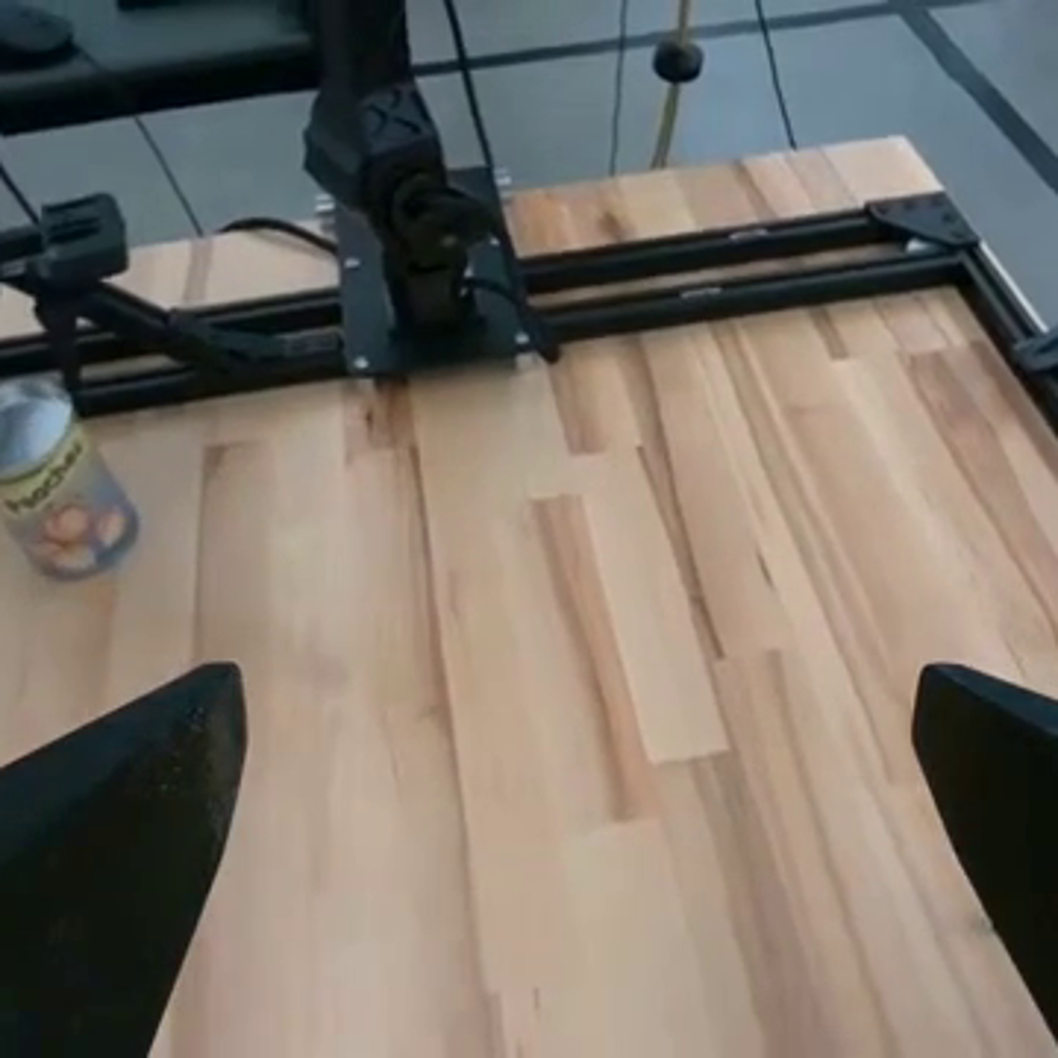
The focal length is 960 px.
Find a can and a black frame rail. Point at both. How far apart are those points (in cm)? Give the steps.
Can: pixel (24, 454), depth ≈ 50.5 cm
Black frame rail: pixel (927, 260), depth ≈ 66.5 cm
Difference in the image plane ≈ 56.8 cm
Depth difference = 66.5 - 50.5 = 16.0 cm
Straight-line distance = √(difference in the image plane² + depth difference²) = √(56.8² + 16.0²) = 59.0 cm
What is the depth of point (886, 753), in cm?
47.0
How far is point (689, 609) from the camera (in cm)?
52.7
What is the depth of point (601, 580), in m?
0.543
